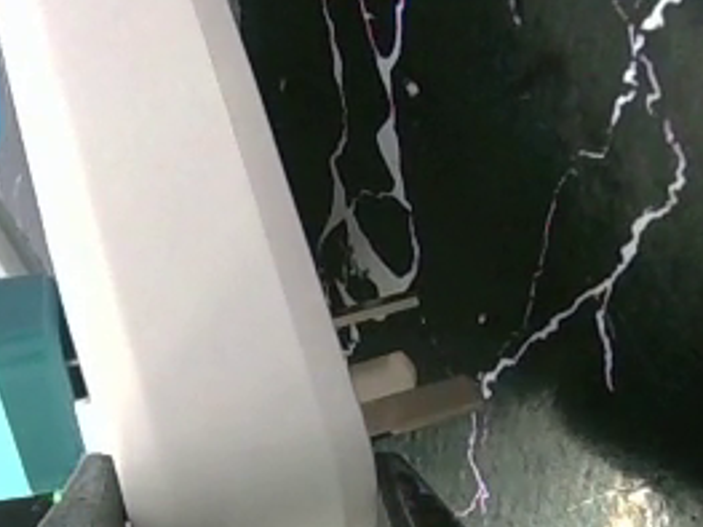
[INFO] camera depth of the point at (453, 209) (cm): 15
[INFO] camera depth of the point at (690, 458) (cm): 12
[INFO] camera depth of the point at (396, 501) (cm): 12
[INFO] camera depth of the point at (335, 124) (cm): 17
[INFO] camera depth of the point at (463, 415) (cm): 16
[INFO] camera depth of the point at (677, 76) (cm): 11
